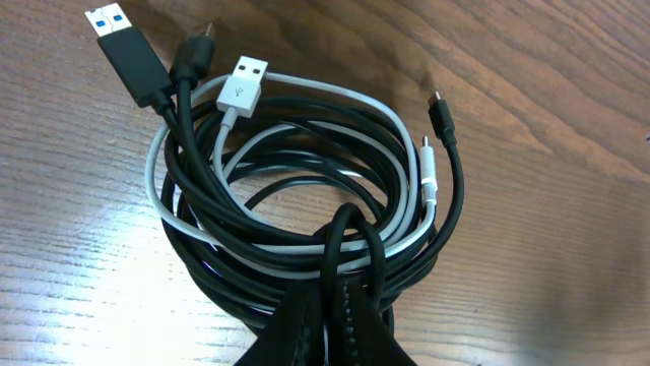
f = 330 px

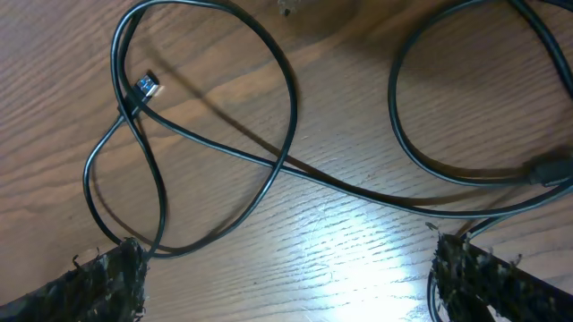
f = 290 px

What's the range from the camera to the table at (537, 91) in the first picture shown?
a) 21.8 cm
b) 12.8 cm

a

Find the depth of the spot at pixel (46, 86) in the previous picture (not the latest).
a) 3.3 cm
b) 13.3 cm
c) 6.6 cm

b

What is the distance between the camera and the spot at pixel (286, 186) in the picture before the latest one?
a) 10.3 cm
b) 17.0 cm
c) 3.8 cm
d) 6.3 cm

b

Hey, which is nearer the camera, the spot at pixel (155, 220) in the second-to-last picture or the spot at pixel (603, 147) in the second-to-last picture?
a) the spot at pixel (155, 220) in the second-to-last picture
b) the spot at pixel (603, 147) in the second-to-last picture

a

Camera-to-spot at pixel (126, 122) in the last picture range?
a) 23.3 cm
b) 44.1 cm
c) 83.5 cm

a

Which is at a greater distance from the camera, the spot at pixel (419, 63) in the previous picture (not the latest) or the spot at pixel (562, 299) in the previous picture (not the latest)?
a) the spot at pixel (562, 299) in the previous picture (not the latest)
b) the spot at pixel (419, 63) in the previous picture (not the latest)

a

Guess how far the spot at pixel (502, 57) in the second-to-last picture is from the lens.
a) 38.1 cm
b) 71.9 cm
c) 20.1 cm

c

